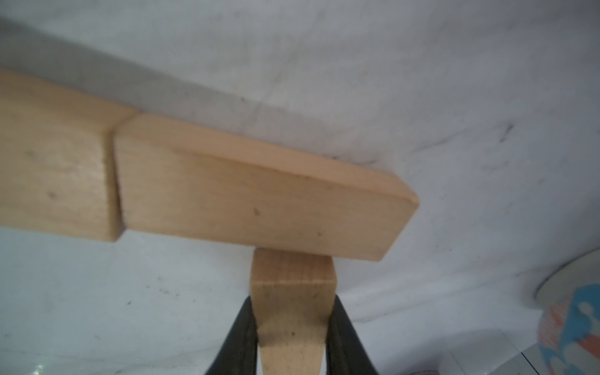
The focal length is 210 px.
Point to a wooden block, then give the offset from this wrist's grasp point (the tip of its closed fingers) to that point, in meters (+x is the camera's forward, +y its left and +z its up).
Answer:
[292, 312], offset (-0.018, 0.001, 0.008)

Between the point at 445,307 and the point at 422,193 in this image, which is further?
the point at 445,307

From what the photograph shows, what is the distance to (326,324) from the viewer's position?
8.2cm

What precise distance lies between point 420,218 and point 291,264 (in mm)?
52

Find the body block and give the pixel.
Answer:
[259,201]

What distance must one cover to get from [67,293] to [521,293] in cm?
22.6

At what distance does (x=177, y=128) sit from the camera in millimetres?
48

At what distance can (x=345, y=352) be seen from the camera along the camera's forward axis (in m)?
0.064

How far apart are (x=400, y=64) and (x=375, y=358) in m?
0.172

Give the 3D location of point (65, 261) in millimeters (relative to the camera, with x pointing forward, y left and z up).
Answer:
(69, 74, -22)

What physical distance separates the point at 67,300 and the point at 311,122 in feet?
0.352

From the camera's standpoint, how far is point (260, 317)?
7.8 cm

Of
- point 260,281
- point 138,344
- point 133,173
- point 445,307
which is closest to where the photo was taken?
point 133,173

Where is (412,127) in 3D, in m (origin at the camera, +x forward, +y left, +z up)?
(0.060, -0.034, 0.016)

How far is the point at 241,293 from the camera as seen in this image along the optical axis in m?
0.091

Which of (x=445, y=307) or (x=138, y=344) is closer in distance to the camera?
(x=138, y=344)

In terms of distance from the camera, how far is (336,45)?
48mm

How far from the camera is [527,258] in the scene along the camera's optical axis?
10.6 centimetres

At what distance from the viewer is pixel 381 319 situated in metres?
0.118
